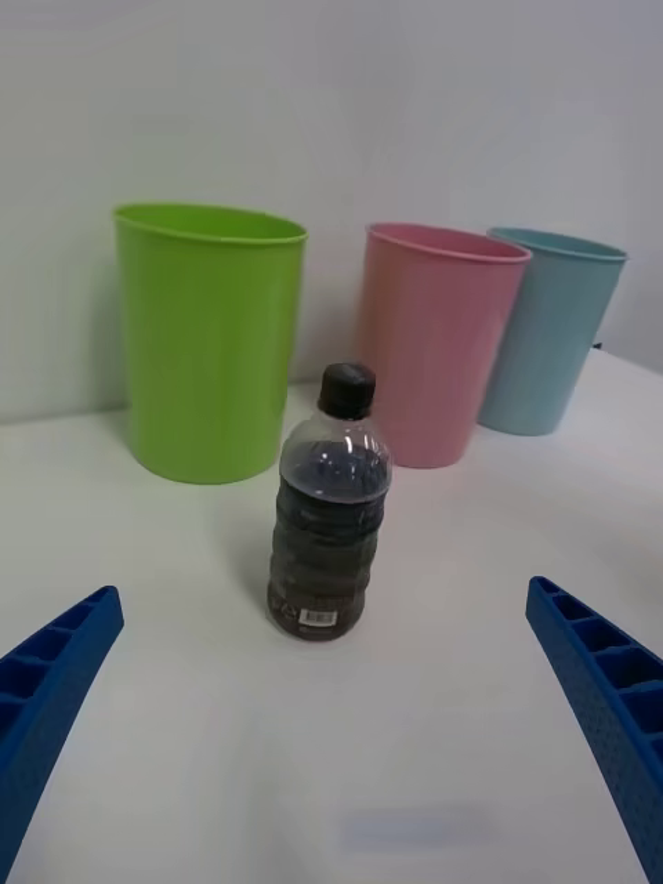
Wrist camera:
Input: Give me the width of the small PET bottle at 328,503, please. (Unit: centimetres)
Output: About 6.5 cm
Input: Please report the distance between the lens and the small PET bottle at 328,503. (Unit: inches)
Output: About 12.1 in
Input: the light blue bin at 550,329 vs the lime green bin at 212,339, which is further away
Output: The light blue bin
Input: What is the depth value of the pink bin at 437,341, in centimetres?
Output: About 50.6 cm
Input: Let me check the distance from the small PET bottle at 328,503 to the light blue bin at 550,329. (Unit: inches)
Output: About 16.6 in
